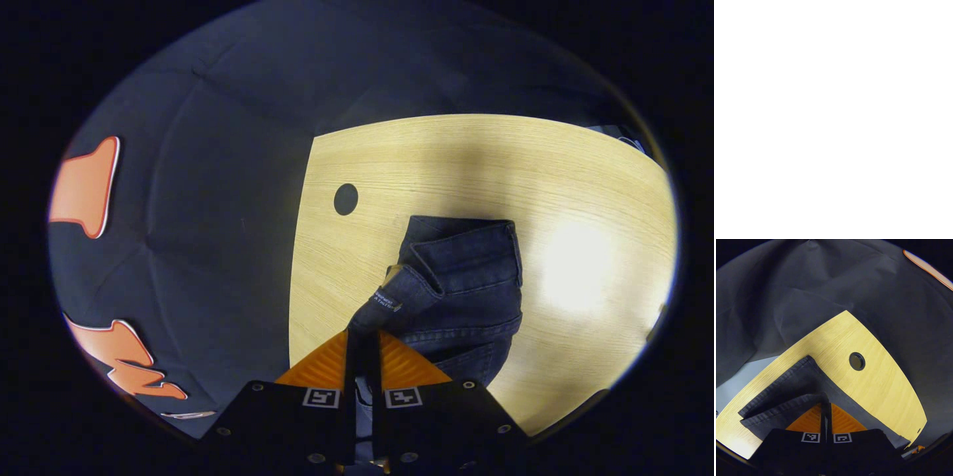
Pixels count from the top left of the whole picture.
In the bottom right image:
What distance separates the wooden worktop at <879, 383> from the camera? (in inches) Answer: approx. 12 inches
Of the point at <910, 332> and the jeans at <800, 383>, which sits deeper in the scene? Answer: the point at <910, 332>
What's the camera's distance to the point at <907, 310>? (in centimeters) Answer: approx. 23 centimeters
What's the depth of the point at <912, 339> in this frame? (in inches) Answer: approx. 11 inches
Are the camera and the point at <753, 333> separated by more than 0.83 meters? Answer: no
